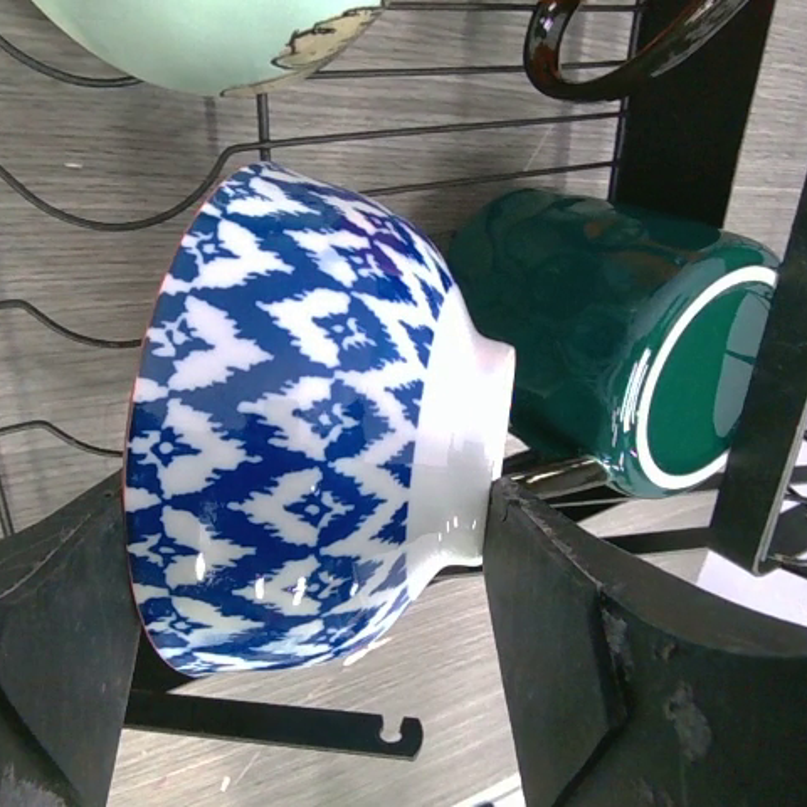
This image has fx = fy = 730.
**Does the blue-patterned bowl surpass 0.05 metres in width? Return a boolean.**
true

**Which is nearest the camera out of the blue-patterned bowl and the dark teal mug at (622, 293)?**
the blue-patterned bowl

